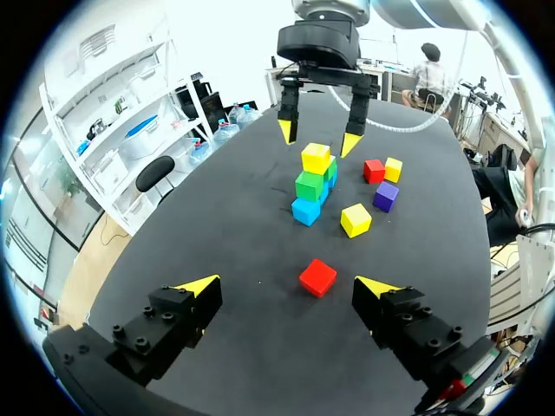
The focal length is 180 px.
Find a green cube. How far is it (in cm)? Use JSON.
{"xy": [309, 184], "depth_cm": 23.6}
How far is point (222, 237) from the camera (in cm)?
27.8
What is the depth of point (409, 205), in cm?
25.5
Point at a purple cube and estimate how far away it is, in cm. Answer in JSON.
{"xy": [386, 194], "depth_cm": 24.1}
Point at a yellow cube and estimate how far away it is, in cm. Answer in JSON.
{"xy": [355, 217], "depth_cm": 22.7}
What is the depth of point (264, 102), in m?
2.54
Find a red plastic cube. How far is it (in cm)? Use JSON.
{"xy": [318, 276], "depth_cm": 18.7}
